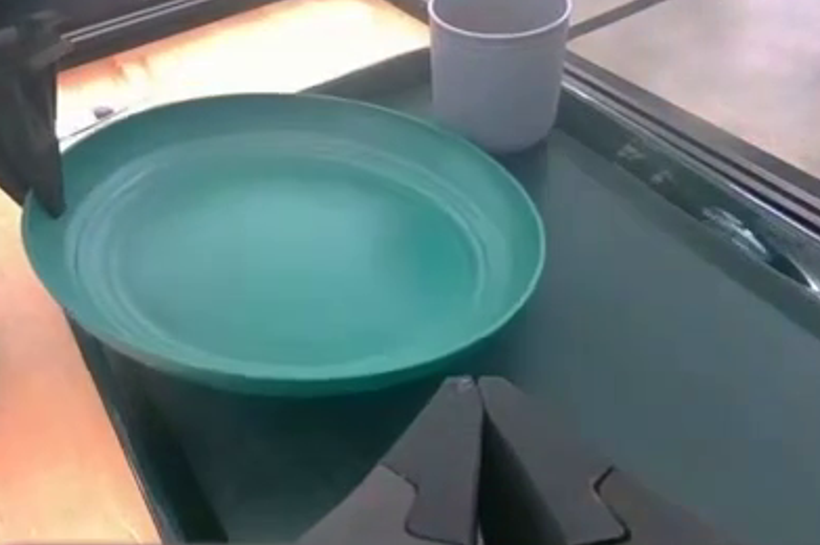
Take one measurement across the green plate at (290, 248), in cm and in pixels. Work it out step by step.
True size ≈ 24.3 cm
Opposite edges: (26, 245), (544, 245)
Size in the image = 544 − 26 = 518 px
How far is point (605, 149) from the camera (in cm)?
44.3
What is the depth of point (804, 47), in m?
2.418
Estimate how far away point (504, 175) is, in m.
0.379
